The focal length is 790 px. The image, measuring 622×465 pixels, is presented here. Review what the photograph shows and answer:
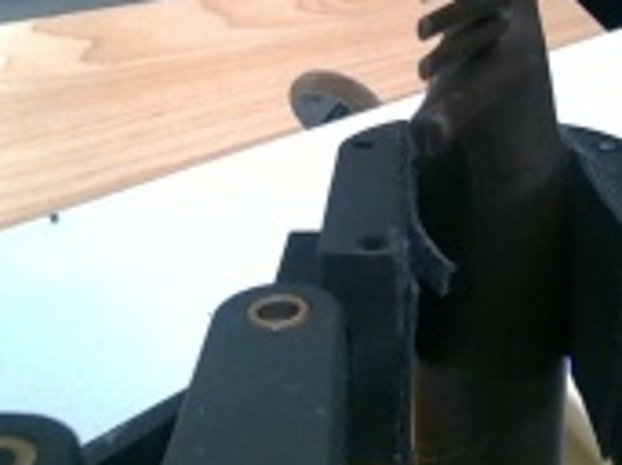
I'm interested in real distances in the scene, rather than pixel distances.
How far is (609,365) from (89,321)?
184 mm

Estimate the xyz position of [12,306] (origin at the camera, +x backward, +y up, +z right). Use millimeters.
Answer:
(-234, -20, -83)

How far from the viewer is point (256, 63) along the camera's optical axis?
36.4cm

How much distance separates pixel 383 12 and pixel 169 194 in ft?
0.68

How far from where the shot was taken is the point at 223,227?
27.7 cm

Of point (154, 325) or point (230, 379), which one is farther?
point (154, 325)

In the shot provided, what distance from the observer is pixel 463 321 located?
9.4 centimetres

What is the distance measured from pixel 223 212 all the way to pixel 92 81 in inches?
3.46

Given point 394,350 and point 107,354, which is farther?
point 107,354

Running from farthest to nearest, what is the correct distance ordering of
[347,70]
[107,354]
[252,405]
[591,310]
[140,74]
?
[347,70] → [140,74] → [107,354] → [591,310] → [252,405]

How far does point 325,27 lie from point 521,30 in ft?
1.06

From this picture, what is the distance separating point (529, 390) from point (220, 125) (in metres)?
0.25

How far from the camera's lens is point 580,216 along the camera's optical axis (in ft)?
0.30

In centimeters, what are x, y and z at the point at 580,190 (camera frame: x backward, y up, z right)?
(-9.1, 0.5, 3.2)

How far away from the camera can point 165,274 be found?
0.26 meters

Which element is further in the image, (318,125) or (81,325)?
(318,125)

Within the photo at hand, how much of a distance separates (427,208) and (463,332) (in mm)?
16

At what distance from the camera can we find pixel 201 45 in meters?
0.36

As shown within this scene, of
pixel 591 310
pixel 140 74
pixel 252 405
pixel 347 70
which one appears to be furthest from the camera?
pixel 347 70

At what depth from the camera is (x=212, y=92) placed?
0.34 meters

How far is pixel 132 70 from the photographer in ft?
1.10

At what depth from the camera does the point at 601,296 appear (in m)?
0.08

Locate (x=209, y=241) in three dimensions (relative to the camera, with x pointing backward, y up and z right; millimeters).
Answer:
(-271, -3, -33)
